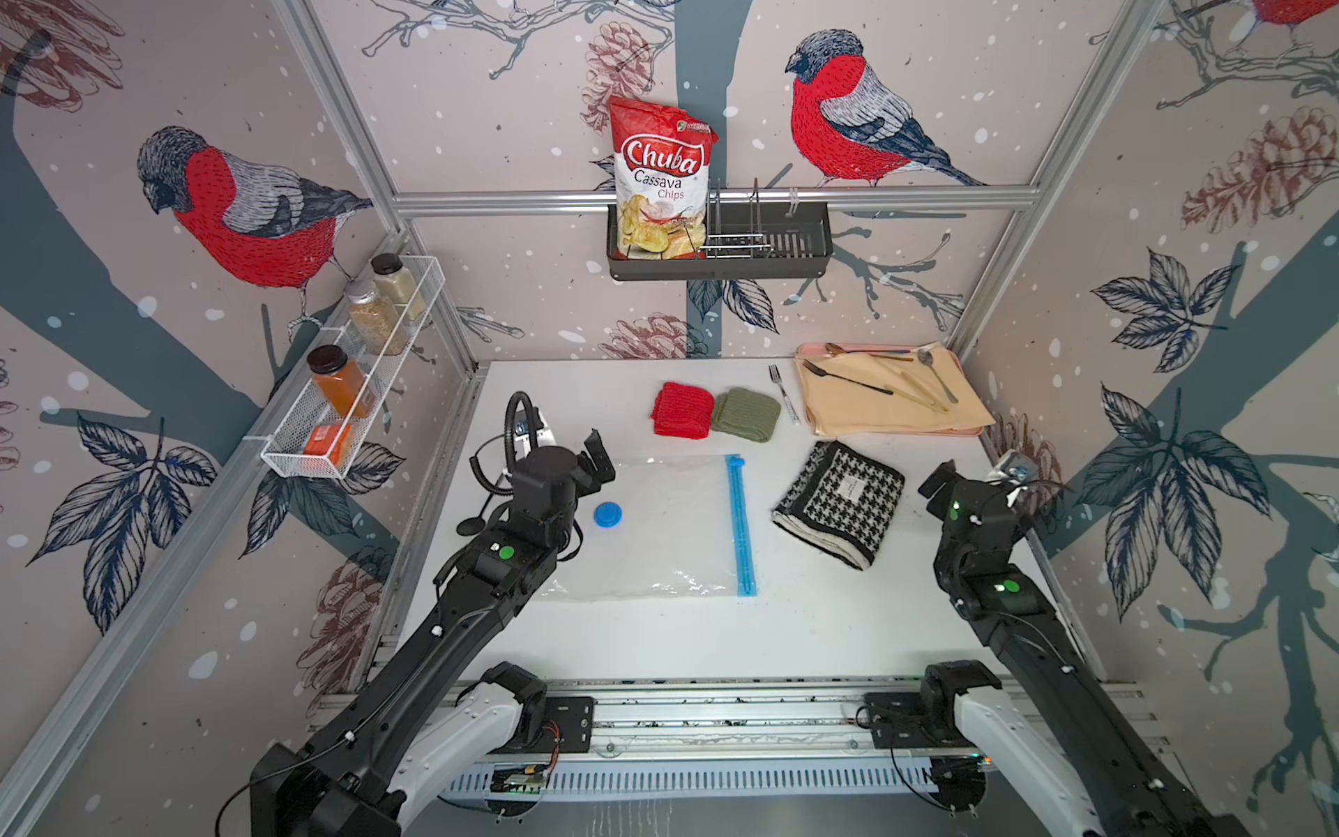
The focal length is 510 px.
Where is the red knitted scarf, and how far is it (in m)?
(683, 411), 1.086 m
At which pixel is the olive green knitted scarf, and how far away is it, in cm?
(752, 415), 107.8 cm
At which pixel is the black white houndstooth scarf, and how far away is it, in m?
(836, 506), 0.944 m
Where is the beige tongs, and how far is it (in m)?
(934, 402), 1.144 m
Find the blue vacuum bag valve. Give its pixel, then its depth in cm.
(607, 514), 96.7 cm
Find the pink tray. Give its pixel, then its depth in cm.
(805, 351), 125.0 cm
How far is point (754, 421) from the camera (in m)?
1.065
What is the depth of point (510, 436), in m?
0.541
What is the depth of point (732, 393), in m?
1.127
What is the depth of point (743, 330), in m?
1.243
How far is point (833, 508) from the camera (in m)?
0.942
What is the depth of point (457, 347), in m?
1.215
